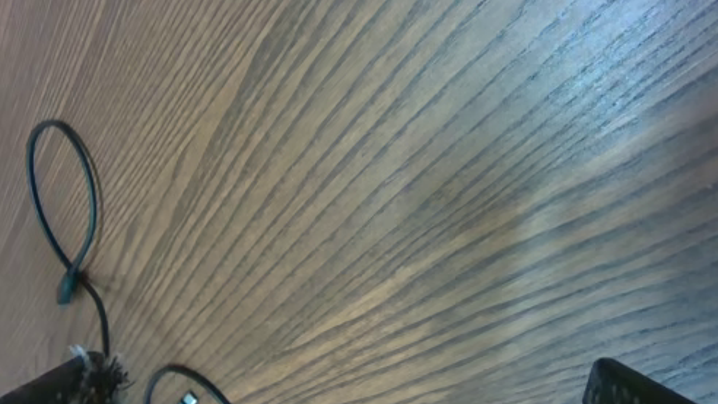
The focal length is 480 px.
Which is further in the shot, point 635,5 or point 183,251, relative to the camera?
point 183,251

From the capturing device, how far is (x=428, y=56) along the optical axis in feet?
0.583

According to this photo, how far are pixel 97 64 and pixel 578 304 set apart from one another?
0.966 ft

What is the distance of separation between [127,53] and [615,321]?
0.277 meters

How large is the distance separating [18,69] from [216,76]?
209 millimetres

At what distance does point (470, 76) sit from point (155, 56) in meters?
0.179

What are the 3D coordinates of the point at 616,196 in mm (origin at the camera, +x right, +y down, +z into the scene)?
(83, -2, 153)

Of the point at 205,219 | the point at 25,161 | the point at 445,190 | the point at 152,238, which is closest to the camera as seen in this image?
the point at 445,190

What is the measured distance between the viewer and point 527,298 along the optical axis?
0.572 feet

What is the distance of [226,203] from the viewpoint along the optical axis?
251mm

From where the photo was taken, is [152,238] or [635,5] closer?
[635,5]

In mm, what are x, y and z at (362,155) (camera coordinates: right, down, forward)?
(2, -20, 201)

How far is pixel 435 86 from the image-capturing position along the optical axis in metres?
0.178

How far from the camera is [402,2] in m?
0.179

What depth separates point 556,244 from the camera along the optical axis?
0.543 ft

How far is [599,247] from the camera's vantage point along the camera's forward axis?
158mm

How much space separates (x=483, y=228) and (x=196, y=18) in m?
0.174

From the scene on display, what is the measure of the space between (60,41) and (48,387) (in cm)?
30.4

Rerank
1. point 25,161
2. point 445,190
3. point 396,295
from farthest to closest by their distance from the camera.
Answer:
point 25,161, point 396,295, point 445,190

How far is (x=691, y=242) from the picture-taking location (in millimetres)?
144

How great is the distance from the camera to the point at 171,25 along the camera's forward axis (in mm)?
248

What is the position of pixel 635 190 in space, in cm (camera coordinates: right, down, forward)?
(8.8, -0.4, 14.9)
